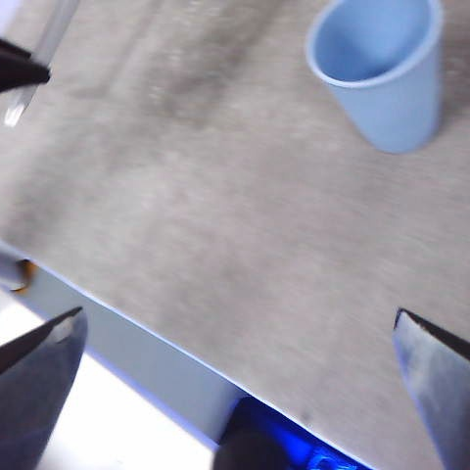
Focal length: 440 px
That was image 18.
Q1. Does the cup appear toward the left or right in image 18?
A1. right

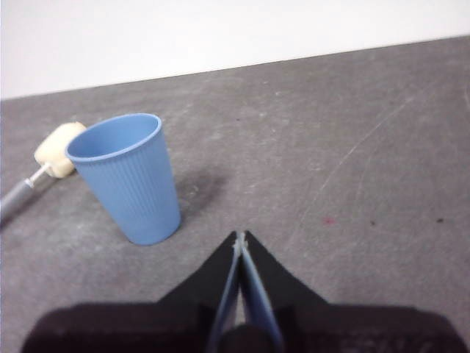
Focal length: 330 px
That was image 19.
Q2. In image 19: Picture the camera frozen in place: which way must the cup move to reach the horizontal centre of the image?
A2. right

